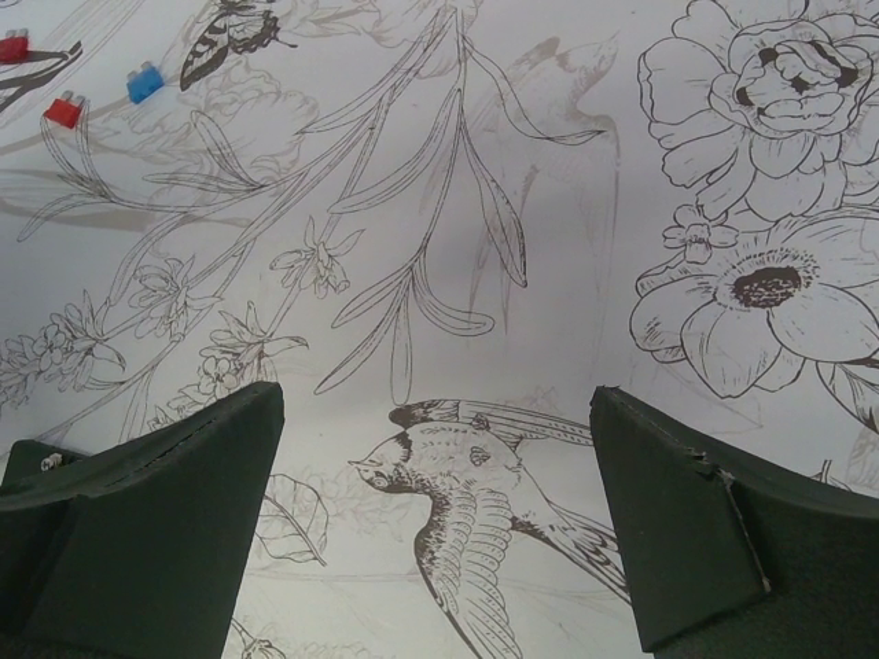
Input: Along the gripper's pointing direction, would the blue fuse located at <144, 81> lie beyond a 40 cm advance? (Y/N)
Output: N.
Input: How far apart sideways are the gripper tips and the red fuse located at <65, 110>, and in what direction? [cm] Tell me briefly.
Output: About 20.4 cm to the left.
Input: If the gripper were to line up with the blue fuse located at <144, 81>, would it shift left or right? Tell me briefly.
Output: Hmm, left.
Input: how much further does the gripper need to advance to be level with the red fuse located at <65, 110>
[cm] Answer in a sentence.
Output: The red fuse located at <65, 110> is 20.1 cm ahead.
